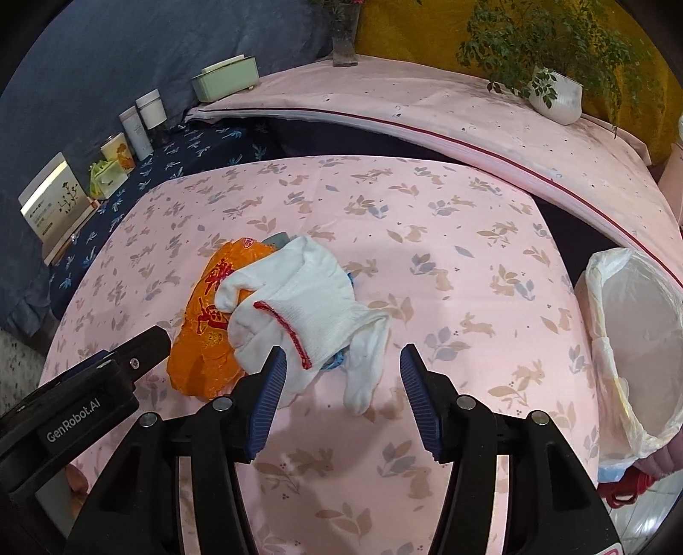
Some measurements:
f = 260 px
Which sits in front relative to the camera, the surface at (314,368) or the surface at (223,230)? That's the surface at (314,368).
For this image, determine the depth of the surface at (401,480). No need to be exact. 0.13 m from the camera.
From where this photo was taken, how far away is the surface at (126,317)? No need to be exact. About 0.22 m from the camera.
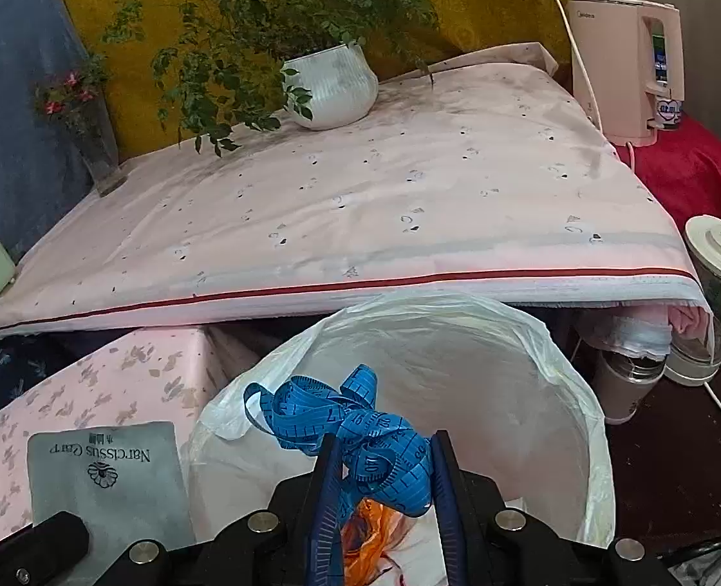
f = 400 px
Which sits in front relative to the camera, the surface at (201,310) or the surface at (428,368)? That's the surface at (428,368).
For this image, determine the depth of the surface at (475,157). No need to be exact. 0.41 m from the camera.
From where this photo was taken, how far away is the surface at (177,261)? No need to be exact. About 0.40 m from the camera.
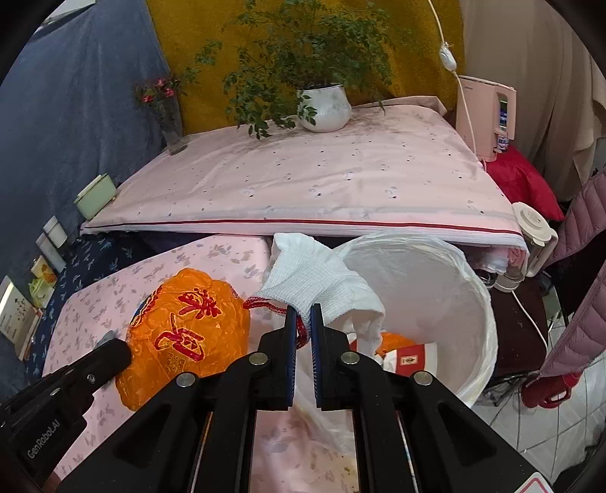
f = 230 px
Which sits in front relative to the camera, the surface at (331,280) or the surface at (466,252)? That's the surface at (331,280).
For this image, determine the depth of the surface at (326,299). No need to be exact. 0.13 m from the camera.
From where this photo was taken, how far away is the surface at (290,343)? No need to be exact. About 0.09 m from the camera.
